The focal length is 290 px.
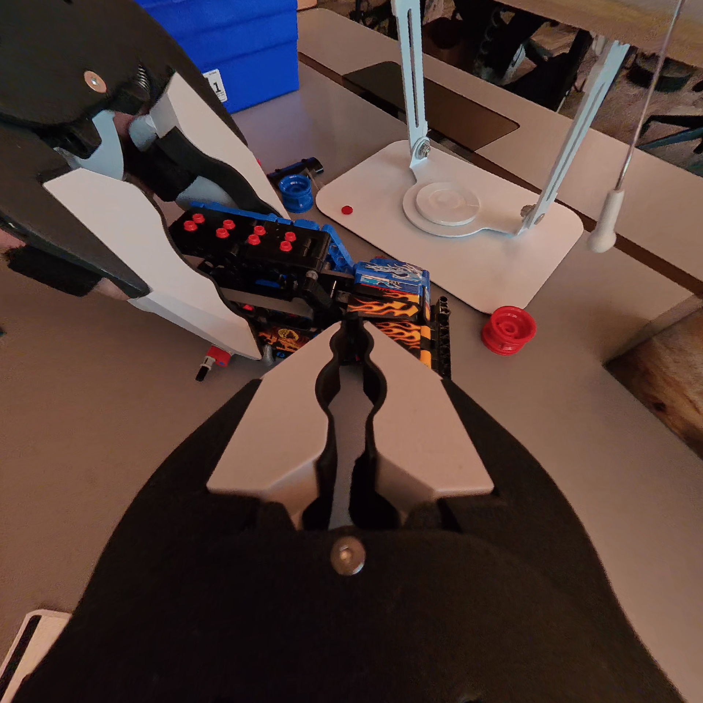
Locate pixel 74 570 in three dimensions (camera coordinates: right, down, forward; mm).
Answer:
(-145, 115, 155)

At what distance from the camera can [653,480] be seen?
0.18m

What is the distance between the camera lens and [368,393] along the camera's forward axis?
0.359 feet

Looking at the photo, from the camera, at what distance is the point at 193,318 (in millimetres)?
129

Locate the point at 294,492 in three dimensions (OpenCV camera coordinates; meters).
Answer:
(-0.013, 0.032, 0.067)

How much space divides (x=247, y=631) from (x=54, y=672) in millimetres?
27

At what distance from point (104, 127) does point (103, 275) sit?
0.07 m

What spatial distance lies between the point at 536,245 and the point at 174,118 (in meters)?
0.28

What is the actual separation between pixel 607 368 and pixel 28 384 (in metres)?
0.41

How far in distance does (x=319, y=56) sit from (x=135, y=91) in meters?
0.52

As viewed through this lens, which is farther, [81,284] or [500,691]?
[81,284]

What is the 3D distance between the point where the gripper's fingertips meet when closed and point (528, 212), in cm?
20.9

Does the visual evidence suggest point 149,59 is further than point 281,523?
Yes

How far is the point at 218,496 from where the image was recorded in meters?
0.06

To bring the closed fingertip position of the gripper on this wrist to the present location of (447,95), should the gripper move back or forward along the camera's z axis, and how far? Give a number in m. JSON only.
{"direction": "forward", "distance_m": 0.259}

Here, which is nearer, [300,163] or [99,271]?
[99,271]

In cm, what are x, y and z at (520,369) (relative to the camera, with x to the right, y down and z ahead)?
(12.1, 1.3, 21.2)

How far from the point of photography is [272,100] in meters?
0.40

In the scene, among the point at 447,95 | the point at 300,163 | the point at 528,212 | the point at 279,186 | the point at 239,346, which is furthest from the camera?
the point at 447,95

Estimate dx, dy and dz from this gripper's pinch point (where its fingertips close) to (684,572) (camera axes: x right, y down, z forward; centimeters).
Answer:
(17.5, 13.1, 0.3)

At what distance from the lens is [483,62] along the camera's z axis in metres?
1.37

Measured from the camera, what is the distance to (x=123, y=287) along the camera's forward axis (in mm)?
110

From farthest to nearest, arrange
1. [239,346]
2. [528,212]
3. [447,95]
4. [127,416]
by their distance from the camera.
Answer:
[447,95] → [528,212] → [127,416] → [239,346]

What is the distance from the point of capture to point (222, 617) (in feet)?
0.14

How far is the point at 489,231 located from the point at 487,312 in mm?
96

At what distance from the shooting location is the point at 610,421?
19.4 cm

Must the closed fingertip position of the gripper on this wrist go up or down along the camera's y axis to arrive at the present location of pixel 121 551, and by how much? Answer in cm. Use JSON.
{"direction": "down", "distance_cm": 5.1}
